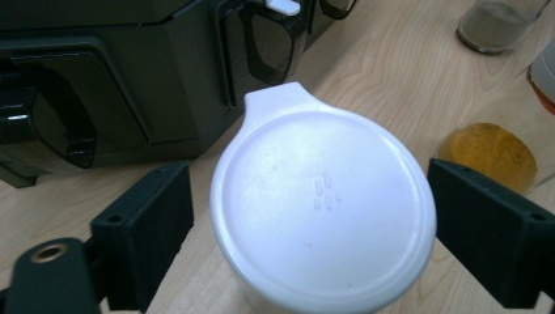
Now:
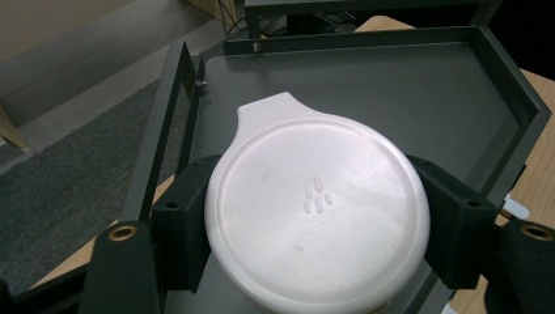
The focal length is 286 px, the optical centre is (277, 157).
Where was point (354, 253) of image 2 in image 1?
moved
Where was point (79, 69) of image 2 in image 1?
out of view
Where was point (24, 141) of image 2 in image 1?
out of view
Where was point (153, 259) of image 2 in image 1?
on the gripper
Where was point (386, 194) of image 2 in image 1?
moved
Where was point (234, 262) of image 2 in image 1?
moved
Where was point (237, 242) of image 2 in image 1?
moved
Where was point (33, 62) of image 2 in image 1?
out of view
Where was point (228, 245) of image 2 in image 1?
moved
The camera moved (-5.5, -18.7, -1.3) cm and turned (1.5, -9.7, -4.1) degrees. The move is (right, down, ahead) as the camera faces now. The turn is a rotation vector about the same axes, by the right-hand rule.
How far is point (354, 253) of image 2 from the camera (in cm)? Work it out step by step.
Match in image 1: it moved, so can't triangulate
Depth ≈ 7.5 cm
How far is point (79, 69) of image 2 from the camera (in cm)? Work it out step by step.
Match in image 1: out of view, so can't triangulate
Depth ≈ 162.3 cm
